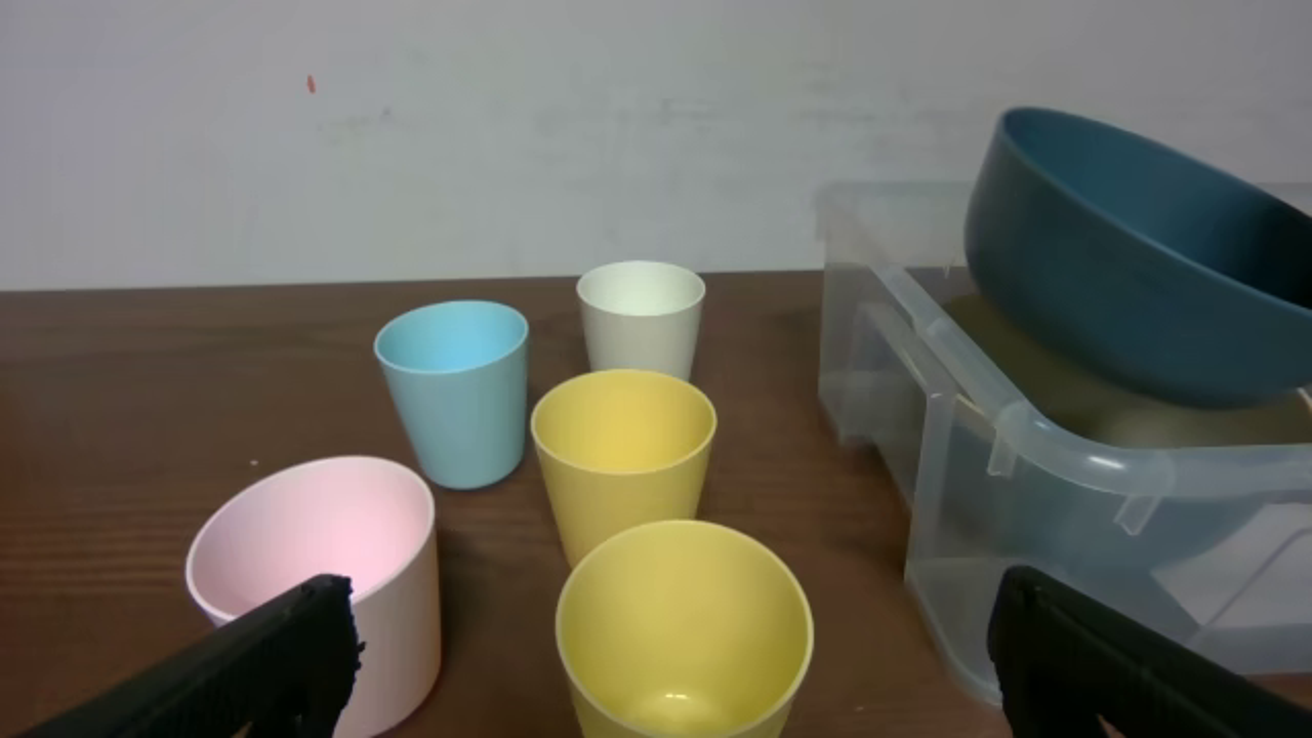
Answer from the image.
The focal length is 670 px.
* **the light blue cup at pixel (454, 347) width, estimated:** 6.6 cm
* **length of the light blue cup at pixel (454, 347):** 9.9 cm
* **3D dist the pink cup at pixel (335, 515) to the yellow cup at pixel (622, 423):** 12.8 cm
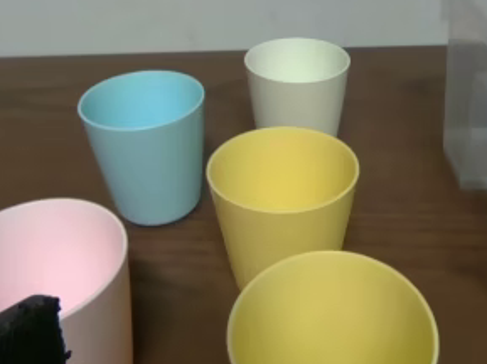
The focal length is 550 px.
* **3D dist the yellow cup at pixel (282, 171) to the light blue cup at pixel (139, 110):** 11.4 cm
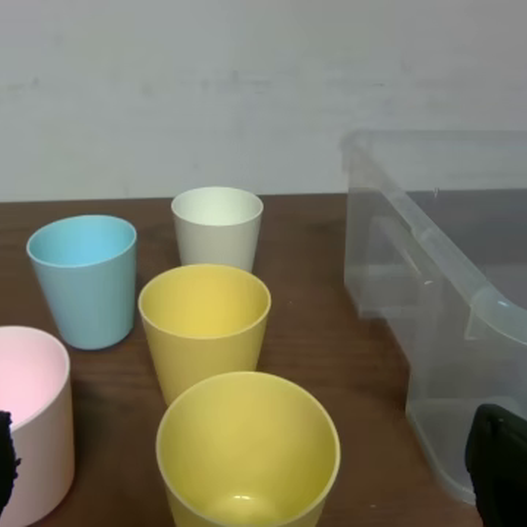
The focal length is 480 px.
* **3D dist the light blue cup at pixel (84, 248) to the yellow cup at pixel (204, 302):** 11.2 cm
